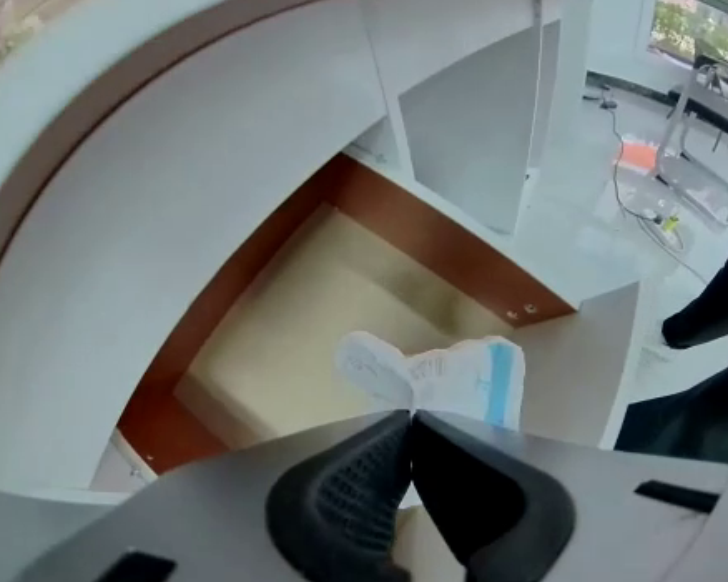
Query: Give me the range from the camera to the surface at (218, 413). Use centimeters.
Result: The depth is 24.5 cm.
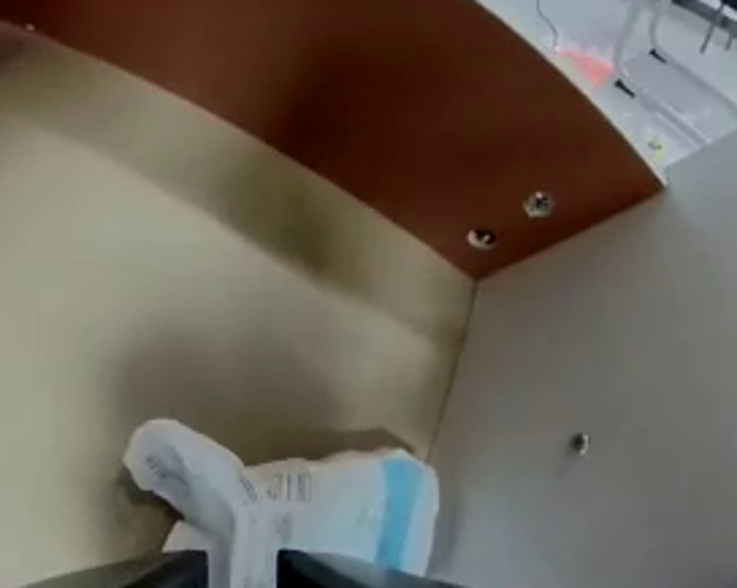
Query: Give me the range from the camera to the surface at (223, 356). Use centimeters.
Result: The depth is 14.5 cm.
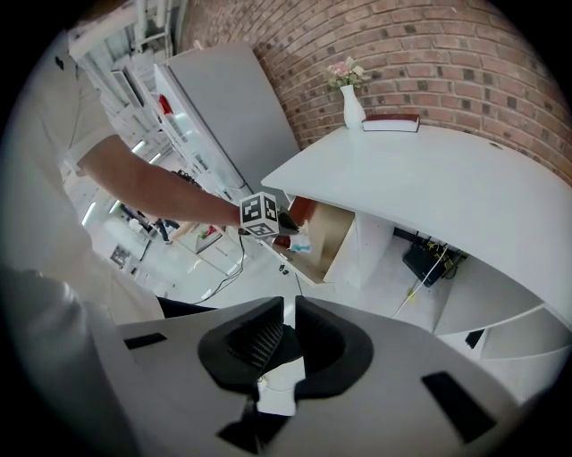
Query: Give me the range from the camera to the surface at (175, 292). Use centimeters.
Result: The depth is 163.8 cm.
